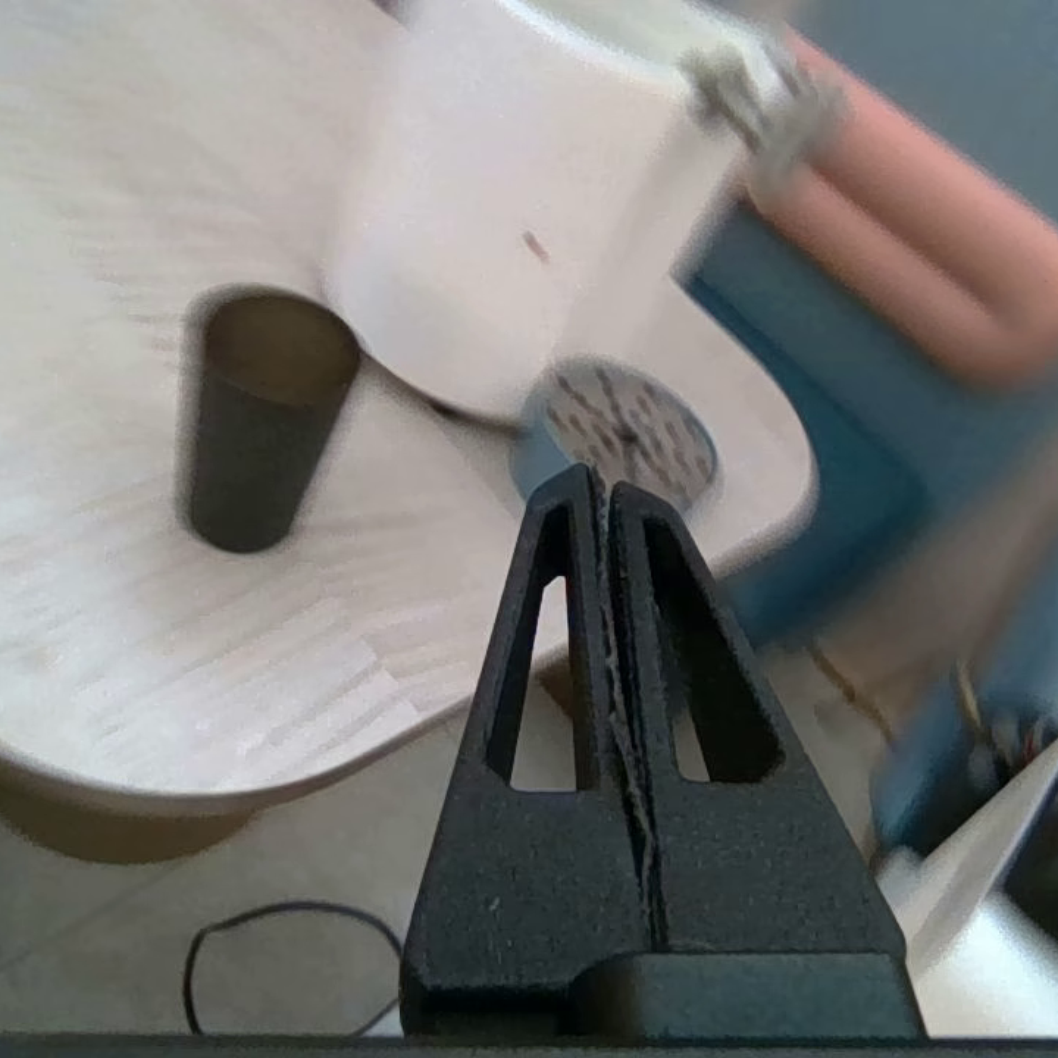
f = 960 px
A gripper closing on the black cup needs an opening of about seven centimetres.
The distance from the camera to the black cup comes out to forty-four centimetres.
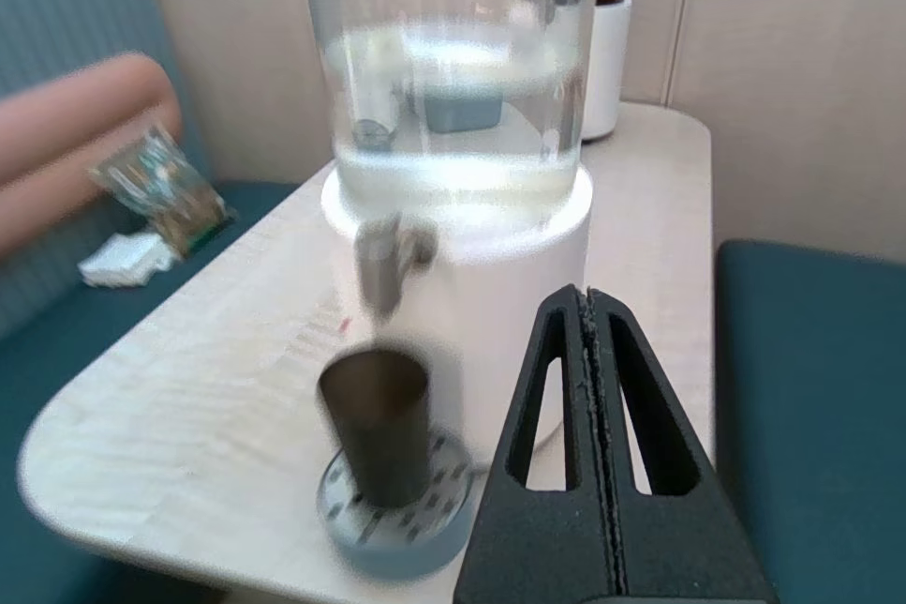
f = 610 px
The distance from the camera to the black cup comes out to forty-five centimetres.
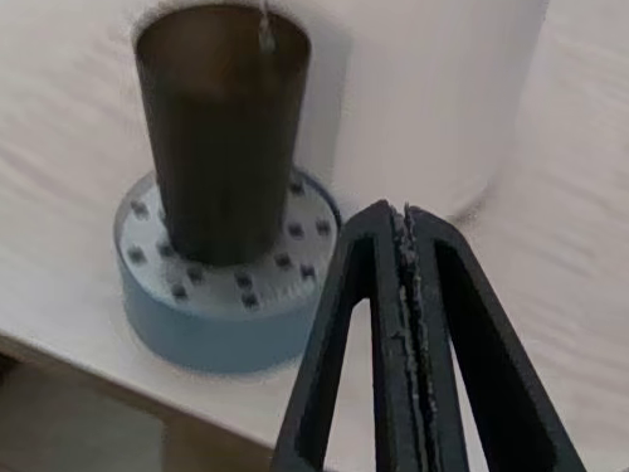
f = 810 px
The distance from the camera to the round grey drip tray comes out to forty centimetres.
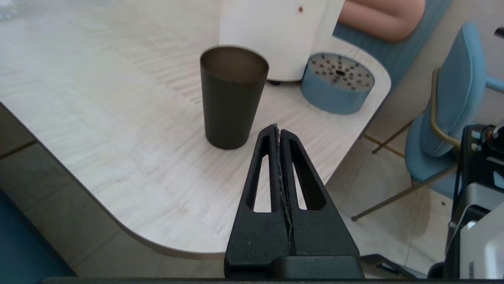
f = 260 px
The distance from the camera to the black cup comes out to thirty-three centimetres.
